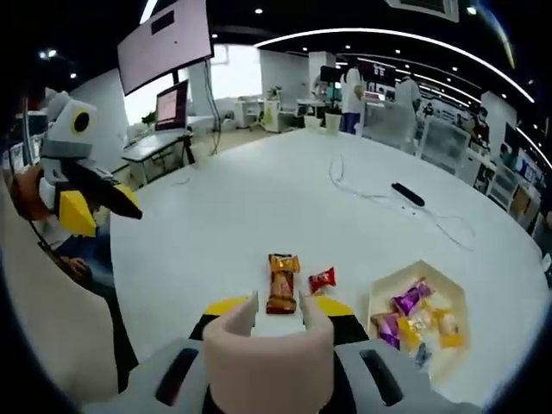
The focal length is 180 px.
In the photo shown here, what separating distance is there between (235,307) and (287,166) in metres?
0.530

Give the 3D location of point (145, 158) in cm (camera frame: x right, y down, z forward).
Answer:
(-49.2, -20.1, 51.7)

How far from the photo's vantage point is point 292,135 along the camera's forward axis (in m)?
0.889

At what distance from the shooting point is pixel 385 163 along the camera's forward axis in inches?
23.95

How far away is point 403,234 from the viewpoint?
31.7 cm

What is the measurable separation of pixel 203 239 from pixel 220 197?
14.3 centimetres

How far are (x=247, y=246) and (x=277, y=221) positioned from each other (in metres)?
0.083

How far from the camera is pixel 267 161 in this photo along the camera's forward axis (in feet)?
1.982

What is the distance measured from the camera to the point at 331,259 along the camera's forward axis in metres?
0.286

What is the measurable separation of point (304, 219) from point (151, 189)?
0.510 meters

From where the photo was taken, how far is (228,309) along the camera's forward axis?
0.262 feet

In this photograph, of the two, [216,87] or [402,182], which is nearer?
[402,182]

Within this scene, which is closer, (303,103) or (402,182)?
(402,182)

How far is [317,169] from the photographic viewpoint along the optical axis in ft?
1.795

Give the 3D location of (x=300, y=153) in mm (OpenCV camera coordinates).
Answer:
(82, -229, 669)

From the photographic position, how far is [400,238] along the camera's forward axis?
309 millimetres

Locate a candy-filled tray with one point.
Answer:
(420, 321)

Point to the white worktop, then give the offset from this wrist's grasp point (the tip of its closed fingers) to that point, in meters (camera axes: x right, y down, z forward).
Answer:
(259, 207), offset (-0.055, -0.067, 0.275)

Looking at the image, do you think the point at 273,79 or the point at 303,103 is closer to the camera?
the point at 303,103
